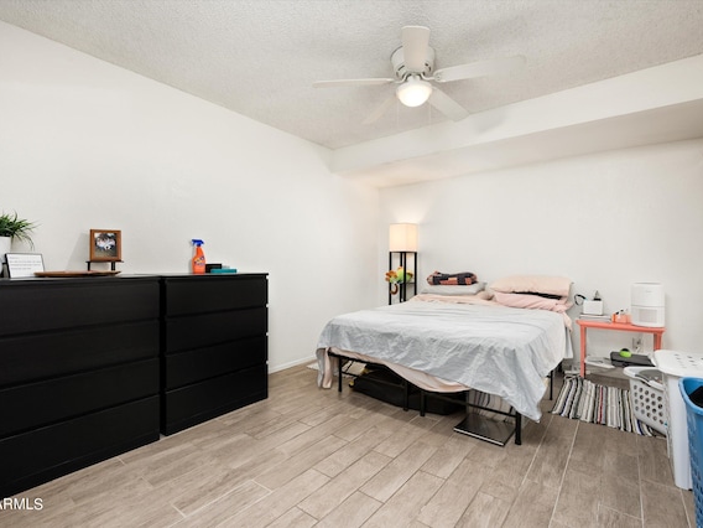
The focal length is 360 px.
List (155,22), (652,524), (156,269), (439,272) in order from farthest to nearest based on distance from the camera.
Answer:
1. (439,272)
2. (156,269)
3. (155,22)
4. (652,524)

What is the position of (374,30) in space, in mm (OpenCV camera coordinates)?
(141, -1439, 2192)

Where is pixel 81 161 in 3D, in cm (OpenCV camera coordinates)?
(-187, -71, 245)

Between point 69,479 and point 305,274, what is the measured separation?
2.71m

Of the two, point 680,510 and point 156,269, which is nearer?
point 680,510

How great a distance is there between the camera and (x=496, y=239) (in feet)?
14.4

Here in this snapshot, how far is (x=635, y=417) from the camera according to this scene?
2491 mm

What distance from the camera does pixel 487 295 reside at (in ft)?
13.5

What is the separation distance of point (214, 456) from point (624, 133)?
4.11 metres

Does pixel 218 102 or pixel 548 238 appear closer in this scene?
pixel 218 102

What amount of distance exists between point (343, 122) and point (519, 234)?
95.6 inches

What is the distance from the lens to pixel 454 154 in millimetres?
3740

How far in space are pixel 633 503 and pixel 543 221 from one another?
9.90 feet

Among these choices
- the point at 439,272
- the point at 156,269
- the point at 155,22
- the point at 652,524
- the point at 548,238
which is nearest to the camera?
the point at 652,524

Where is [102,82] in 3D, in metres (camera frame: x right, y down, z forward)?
(-1.79, -1.30, 2.54)

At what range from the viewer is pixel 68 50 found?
239 centimetres

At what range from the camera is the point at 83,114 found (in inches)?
96.7

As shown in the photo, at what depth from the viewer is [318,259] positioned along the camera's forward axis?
4417 mm

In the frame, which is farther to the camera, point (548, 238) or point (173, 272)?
point (548, 238)

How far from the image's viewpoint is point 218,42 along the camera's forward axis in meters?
2.34

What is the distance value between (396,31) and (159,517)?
2909mm

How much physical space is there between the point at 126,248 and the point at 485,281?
12.6 feet

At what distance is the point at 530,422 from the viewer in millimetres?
2518
